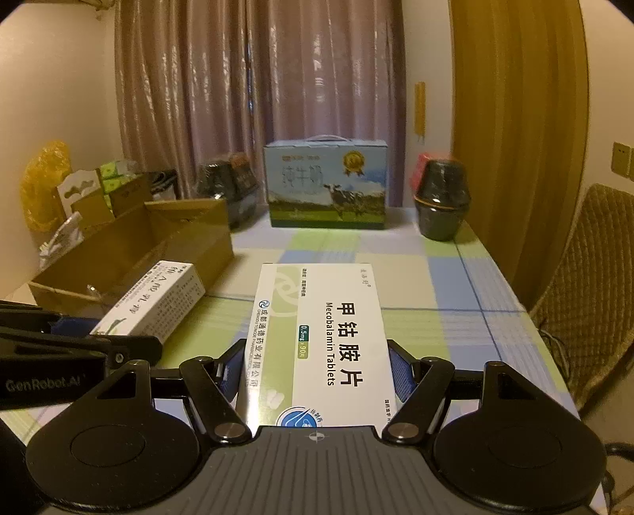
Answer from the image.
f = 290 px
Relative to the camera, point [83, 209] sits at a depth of 101.5 centimeters.
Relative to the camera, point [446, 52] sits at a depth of 59.3 centimeters.
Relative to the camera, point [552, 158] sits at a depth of 64.0 centimeters.
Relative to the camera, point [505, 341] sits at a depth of 35.3 centimeters.
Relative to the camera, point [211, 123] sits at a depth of 150.7 centimeters.
